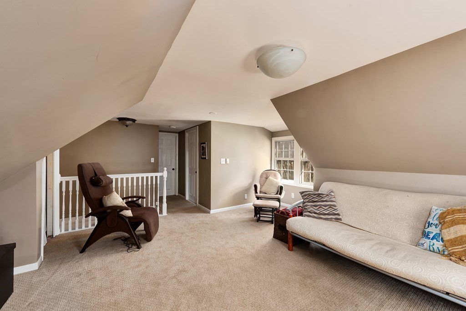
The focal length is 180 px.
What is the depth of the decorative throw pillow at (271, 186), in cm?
422.0
